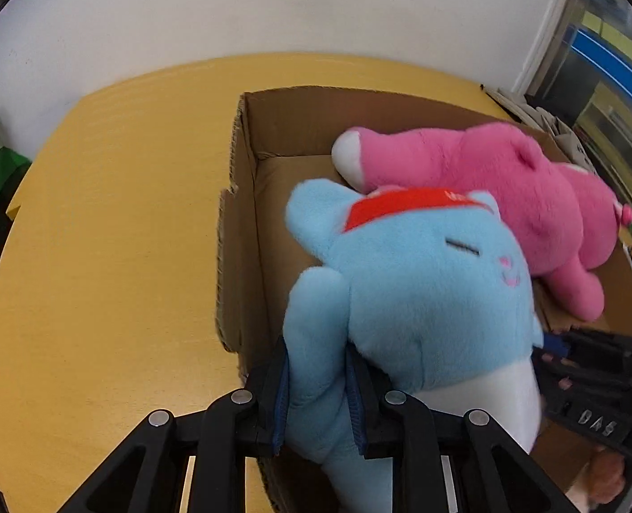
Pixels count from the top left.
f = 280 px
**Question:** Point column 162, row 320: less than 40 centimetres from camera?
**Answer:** Yep

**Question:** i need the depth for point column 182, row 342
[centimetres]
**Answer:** Estimated at 17.4 centimetres.

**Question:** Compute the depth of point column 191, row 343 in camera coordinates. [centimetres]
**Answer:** The depth is 17.4 centimetres.

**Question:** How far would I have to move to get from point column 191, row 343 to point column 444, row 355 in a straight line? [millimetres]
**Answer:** Straight line: 163 millimetres.

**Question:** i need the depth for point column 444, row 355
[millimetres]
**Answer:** I'd estimate 89 millimetres.

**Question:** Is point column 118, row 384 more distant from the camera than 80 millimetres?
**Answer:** Yep

